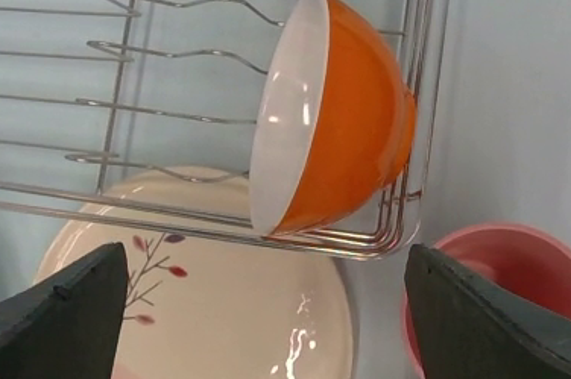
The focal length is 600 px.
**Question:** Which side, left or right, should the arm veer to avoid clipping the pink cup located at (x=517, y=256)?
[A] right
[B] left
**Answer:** [B]

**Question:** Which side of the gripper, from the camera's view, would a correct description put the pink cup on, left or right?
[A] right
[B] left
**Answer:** [A]

